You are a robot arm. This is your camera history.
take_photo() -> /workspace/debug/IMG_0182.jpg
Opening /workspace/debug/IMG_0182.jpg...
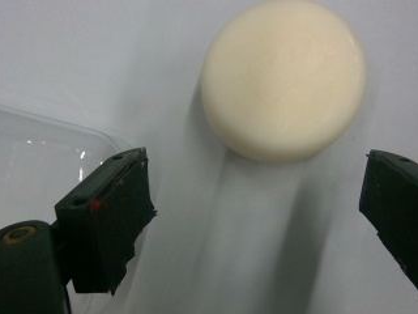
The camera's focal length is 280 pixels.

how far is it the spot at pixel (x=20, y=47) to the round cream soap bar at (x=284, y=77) 159mm.
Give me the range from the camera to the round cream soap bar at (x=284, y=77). 105mm.
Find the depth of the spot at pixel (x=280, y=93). 104mm.
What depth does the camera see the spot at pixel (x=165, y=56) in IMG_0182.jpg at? 157mm.
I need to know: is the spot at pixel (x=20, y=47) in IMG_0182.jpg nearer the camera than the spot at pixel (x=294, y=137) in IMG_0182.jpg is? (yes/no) No.
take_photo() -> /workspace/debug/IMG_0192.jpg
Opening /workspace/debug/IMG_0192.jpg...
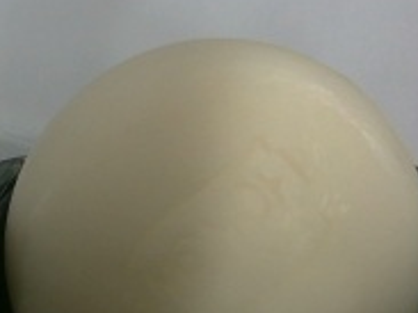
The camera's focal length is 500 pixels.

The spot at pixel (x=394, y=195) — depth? 74mm.
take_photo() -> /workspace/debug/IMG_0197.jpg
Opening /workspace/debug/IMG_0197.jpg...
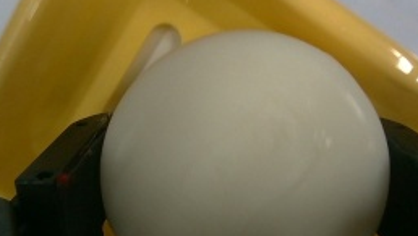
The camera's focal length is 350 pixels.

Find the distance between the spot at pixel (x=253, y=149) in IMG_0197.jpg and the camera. 69mm.
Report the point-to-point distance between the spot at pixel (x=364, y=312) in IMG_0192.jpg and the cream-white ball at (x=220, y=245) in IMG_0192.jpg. 23mm.
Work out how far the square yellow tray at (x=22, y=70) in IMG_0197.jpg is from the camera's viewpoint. 95mm.
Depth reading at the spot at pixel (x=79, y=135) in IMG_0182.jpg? 160mm.
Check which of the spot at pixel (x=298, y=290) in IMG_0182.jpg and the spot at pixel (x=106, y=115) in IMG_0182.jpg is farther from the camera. The spot at pixel (x=106, y=115) in IMG_0182.jpg.
